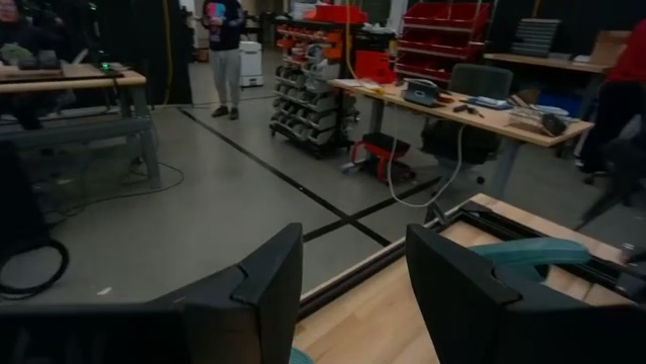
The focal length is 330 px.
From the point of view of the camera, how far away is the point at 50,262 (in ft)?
5.593

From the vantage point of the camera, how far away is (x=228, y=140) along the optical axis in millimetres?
3681

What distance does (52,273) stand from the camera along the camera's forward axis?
164.6 cm

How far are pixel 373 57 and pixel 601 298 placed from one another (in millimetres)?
2677

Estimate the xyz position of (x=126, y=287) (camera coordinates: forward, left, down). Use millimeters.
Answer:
(1638, 1004, 516)

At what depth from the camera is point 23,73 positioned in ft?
6.376

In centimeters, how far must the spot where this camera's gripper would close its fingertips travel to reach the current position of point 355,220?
226.5

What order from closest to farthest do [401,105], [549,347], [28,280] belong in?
[549,347] → [28,280] → [401,105]

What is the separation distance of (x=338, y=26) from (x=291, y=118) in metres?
1.141

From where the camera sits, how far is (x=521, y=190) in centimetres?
293.2

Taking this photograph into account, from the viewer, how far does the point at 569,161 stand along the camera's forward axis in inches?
144.57

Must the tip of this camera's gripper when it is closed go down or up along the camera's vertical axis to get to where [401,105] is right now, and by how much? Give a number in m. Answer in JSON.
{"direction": "up", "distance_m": 0.619}

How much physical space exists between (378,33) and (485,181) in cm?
166.5

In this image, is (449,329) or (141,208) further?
(141,208)

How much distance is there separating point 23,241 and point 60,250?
0.313 meters

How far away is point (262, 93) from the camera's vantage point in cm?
568.3

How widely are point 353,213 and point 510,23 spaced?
3669 millimetres

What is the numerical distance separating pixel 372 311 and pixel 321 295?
8.8 centimetres

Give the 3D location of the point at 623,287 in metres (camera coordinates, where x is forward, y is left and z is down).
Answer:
(0.589, -0.542, 0.186)

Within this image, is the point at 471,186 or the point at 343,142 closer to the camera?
the point at 471,186

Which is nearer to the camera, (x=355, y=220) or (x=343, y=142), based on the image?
(x=355, y=220)

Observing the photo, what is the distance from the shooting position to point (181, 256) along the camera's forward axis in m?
1.880

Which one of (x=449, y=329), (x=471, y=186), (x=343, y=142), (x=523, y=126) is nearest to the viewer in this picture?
(x=449, y=329)

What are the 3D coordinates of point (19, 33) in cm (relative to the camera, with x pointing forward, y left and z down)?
(202.0, 190.0, -94.0)

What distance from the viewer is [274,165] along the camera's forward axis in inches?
123.65

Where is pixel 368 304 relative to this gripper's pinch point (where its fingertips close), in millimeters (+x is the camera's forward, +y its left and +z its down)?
(434, -63, 180)

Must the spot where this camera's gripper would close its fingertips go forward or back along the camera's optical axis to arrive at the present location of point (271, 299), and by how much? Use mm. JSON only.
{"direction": "back", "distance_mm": 43}
